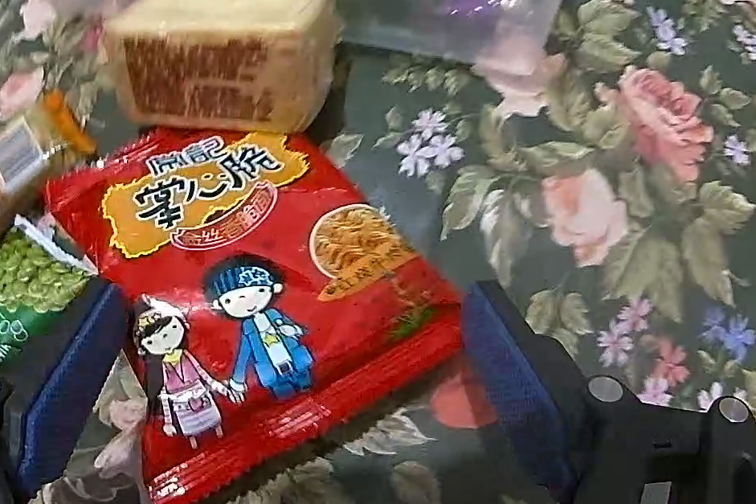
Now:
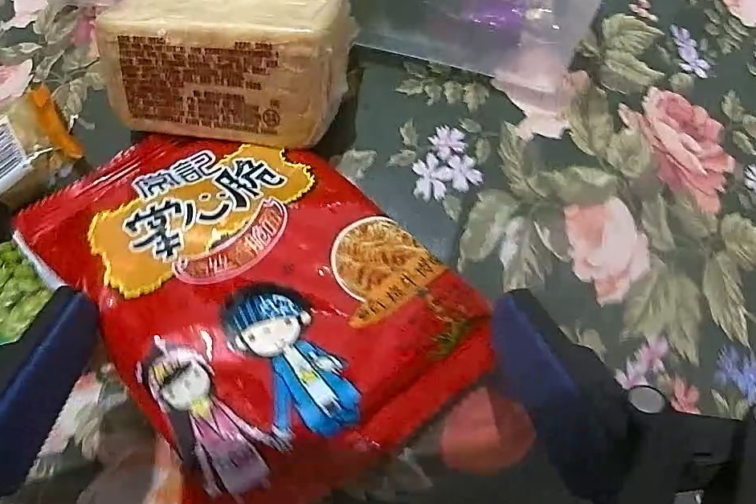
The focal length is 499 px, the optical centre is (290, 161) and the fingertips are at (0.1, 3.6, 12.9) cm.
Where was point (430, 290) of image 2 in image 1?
[396, 274]
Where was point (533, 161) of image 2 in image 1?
[511, 138]
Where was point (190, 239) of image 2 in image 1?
[189, 212]
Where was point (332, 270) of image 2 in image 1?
[309, 249]
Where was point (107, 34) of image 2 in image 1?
[113, 39]
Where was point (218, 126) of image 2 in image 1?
[218, 117]
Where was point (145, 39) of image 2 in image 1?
[149, 41]
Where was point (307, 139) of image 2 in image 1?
[297, 125]
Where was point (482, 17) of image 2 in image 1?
[459, 8]
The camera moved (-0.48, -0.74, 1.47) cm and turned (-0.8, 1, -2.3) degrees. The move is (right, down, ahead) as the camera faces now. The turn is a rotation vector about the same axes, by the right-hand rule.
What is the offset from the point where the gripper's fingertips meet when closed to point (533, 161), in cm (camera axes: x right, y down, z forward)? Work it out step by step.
Match in image 1: (511, 138)
Lens distortion: too large to triangulate
Estimated depth ≈ 15.5 cm
Right of the camera ≈ 8.2 cm
Down from the camera ≈ 0.0 cm
From the fingertips = (right, down, depth) - fingertips = (8.2, 0.0, 15.5) - (0.1, 3.6, 12.9) = (8.1, -3.6, 2.6) cm
Would closing now pinch that exact spot? no
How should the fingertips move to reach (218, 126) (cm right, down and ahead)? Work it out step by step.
Match in image 1: (218, 117)
Lens distortion: small
With the camera's turn undone = (218, 117) rotated by (0.8, -1, 2.3) degrees = (211, 107)
Parallax in y = 107 - 126 = -19 px
Pixels from centre = 107 - 161 = -54 px
Depth = (focal length · move down - pixels from centre · move ahead) / parallax = (499 · (-0.74) - (-54) · 1.47) / (-19) = (-369.26 - (-79.38)) / (-19) = -289.88 / (-19) = 15.3 cm
Right of the camera = (x - centre x) · depth / focal length = (218 - 290) · 15.3 / 499 = -2.2 cm
Down from the camera = (y - centre y) · depth / focal length = (126 - 161) · 15.3 / 499 = -1.1 cm
From the fingertips = (right, down, depth) - fingertips = (-2.2, -1.1, 15.3) - (0.1, 3.6, 12.9) = (-2.3, -4.7, 2.4) cm
Would closing now pinch that exact spot? no
